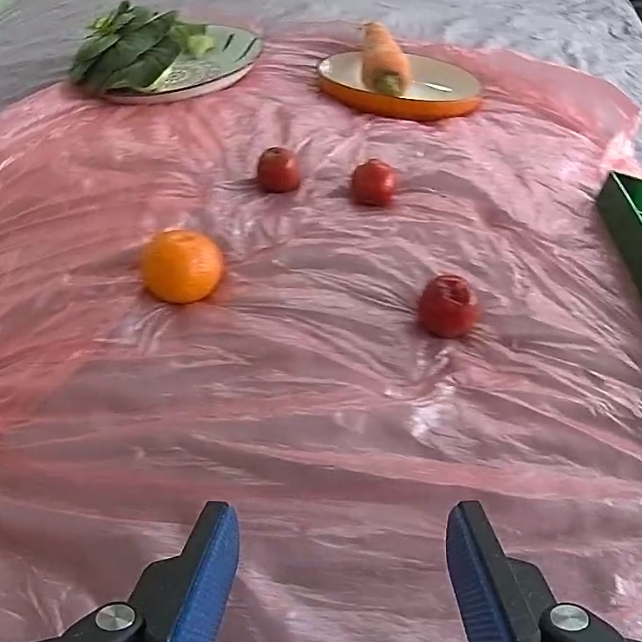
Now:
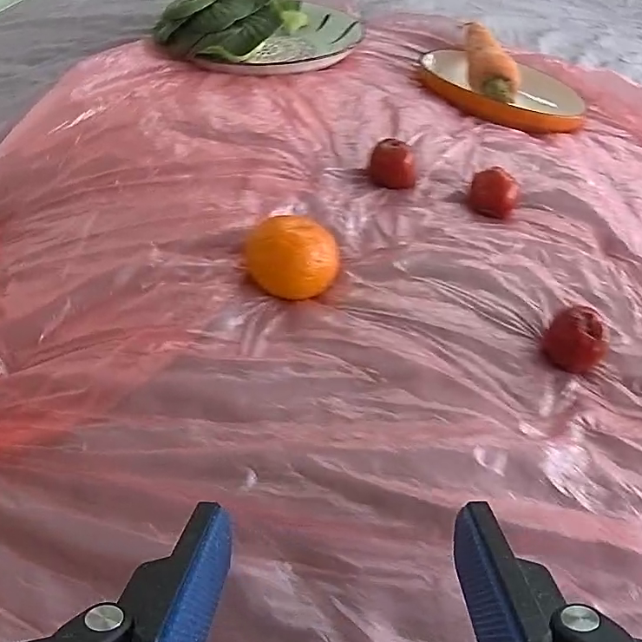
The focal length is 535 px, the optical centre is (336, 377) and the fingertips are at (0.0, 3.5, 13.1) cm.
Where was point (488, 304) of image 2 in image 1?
[362, 286]
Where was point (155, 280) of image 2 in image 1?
[67, 301]
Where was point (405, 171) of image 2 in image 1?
[287, 175]
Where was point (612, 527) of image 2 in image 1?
[481, 474]
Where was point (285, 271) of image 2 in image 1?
[171, 280]
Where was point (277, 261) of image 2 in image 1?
[163, 272]
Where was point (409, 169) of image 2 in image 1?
[292, 173]
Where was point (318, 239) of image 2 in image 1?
[199, 247]
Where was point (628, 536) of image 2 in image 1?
[499, 482]
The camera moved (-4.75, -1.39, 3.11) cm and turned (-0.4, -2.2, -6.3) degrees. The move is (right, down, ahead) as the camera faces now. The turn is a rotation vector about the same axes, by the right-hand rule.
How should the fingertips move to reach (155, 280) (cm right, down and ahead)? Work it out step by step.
Same point in image 1: (67, 301)
Lens distortion: too large to triangulate
Estimated depth ~ 24.5 cm
Right of the camera ~ -8.7 cm
Down from the camera ~ -4.7 cm
Offset = (right, down, depth) - fingertips = (-8.7, -4.7, 24.5) - (0.0, 3.5, 13.1) = (-8.7, -8.2, 11.4) cm
Would closing now pinch that exact spot? no
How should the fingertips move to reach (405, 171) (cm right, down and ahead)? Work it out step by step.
Same point in image 1: (287, 175)
Lens distortion: too large to triangulate
Estimated depth ~ 31.5 cm
Right of the camera ~ 4.3 cm
Down from the camera ~ -12.9 cm
Offset = (right, down, depth) - fingertips = (4.3, -12.9, 31.5) - (0.0, 3.5, 13.1) = (4.3, -16.4, 18.4) cm
Would closing now pinch that exact spot? no
